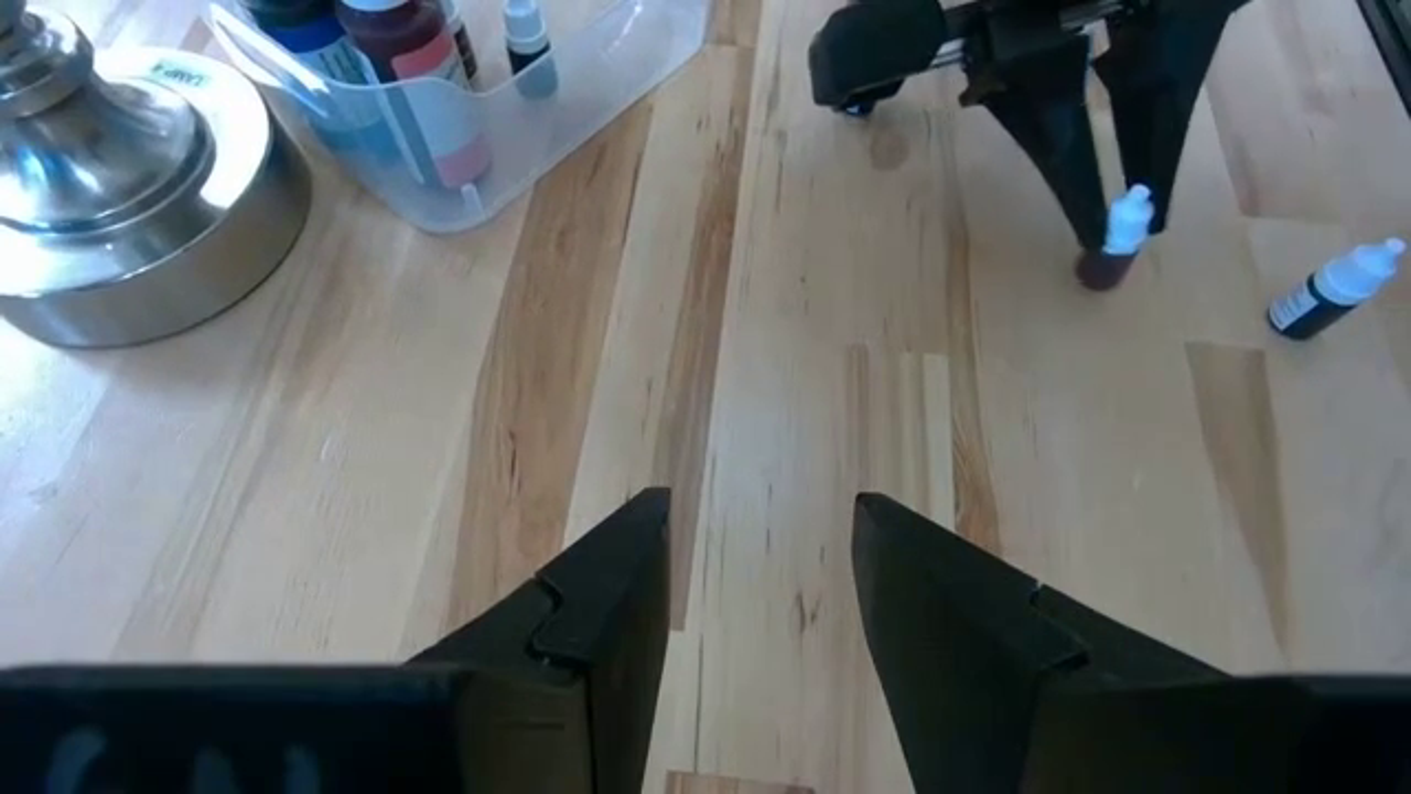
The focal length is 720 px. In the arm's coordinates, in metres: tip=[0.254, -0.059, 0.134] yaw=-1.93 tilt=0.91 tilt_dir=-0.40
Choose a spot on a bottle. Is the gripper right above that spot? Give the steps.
Bottle: at (1350, 279)
Spot straight below the gripper: (723, 693)
Gap right in the image ≈ 0.226 m
Gap up in the image ≈ 0.134 m
Image right, in the arm's axes = (cos(yaw), sin(yaw)) = (cos(-1.93), sin(-1.93)) = (-0.352, -0.936)
Image up, in the arm's axes = (-sin(yaw), cos(yaw)) = (0.936, -0.352)
Move = gap right * image right + gap up * image up = 0.226 * (-0.352, -0.936) + 0.134 * (0.936, -0.352) = (0.046, -0.259) m
Goal = tip + move = (0.254, -0.059) + (0.046, -0.259) = (0.300, -0.318) m
Distance to move = sqrt(0.046^2 + (-0.259)^2) = 0.263 m
Lined up (within 0.02 m)? 0.263 >= 0.02, so no
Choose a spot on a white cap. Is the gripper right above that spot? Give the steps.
White cap: at (1134, 210)
Spot straight below the gripper: (723, 693)
Gap right in the image ≈ 0.146 m
Gap up in the image ≈ 0.153 m
Image right, in the arm's axes = (cos(yaw), sin(yaw)) = (cos(-1.93), sin(-1.93)) = (-0.352, -0.936)
Image up, in the arm's axes = (-sin(yaw), cos(yaw)) = (0.936, -0.352)
Move = gap right * image right + gap up * image up = 0.146 * (-0.352, -0.936) + 0.153 * (0.936, -0.352) = (0.092, -0.191) m
Goal = tip + move = (0.254, -0.059) + (0.092, -0.191) = (0.346, -0.250) m
Distance to move = sqrt(0.092^2 + (-0.191)^2) = 0.212 m
Lined up (within 0.02 m)? 0.212 >= 0.02, so no
